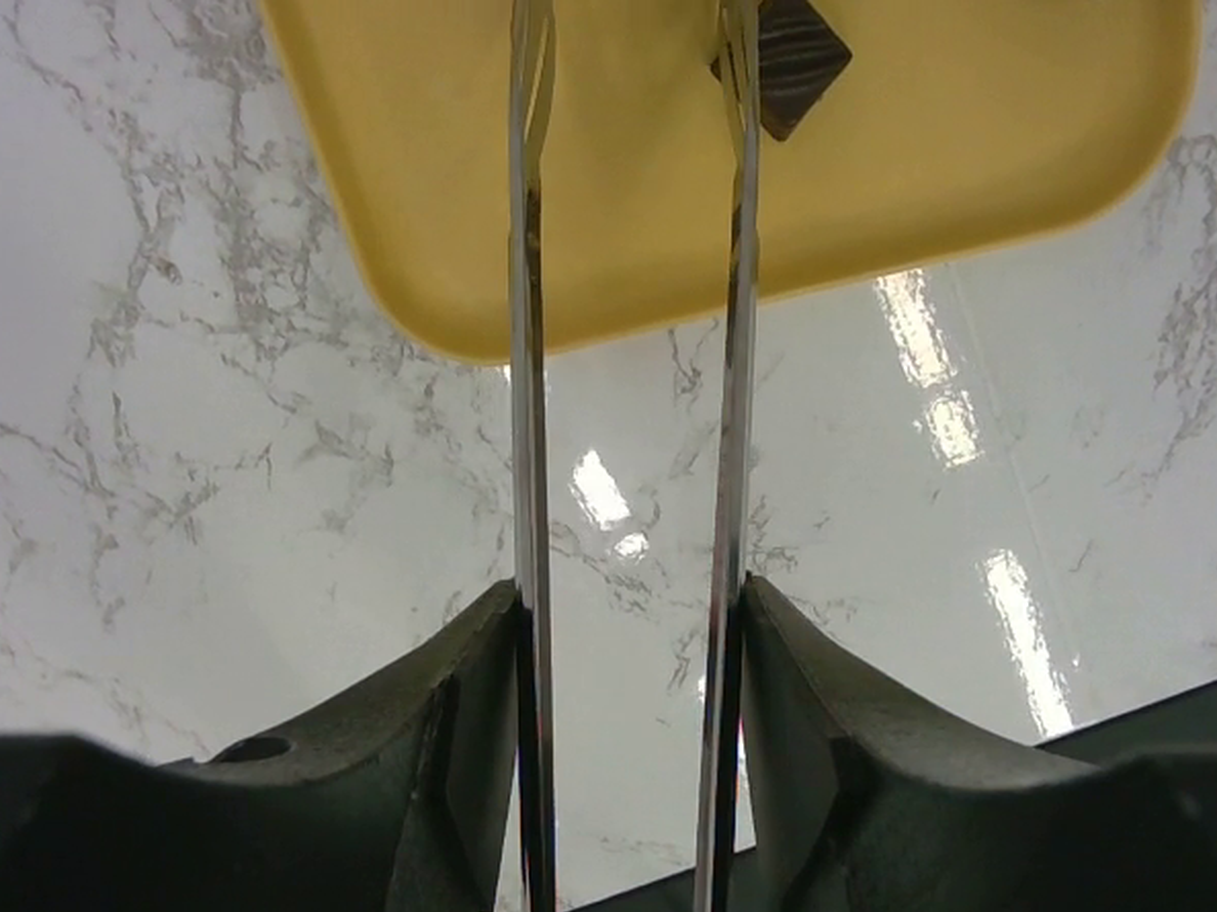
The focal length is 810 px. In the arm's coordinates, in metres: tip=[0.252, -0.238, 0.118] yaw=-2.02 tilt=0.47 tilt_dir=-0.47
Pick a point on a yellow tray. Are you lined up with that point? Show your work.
Yellow tray: pixel (982, 121)
Spot straight below the gripper: (627, 411)
Gap right in the picture ≈ 0.096 m
Gap up in the picture ≈ 0.083 m
Picture right, in the arm's axes = (cos(yaw), sin(yaw)) = (cos(-2.02), sin(-2.02)) = (-0.434, -0.901)
Picture up, in the arm's axes = (-sin(yaw), cos(yaw)) = (0.901, -0.434)
Move = gap right · picture right + gap up · picture up = 0.096 · (-0.434, -0.901) + 0.083 · (0.901, -0.434) = (0.033, -0.123) m
Goal = tip + move = (0.252, -0.238) + (0.033, -0.123) = (0.285, -0.361) m
Length of the move = √(0.033² + (-0.123)²) = 0.127 m
Lined up (within 0.02 m)? 0.127 ≥ 0.02, so no
